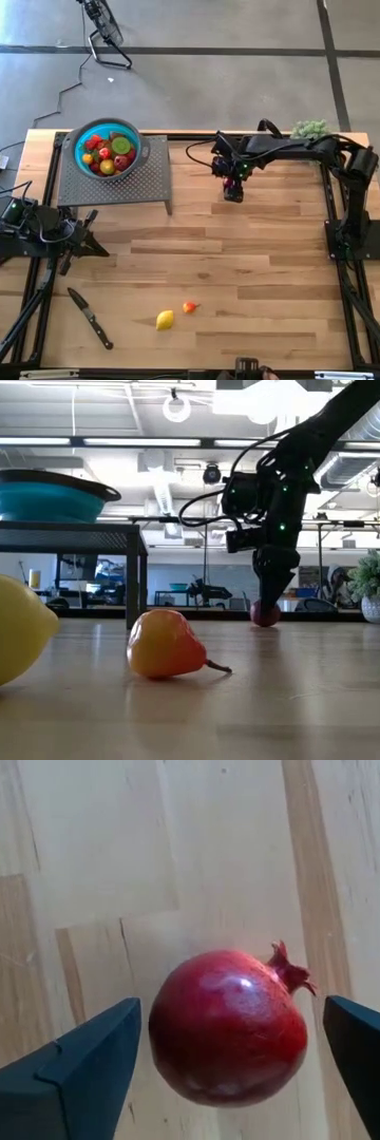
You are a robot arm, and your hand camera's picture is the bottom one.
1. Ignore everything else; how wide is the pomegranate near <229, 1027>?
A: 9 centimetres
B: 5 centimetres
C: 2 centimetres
B
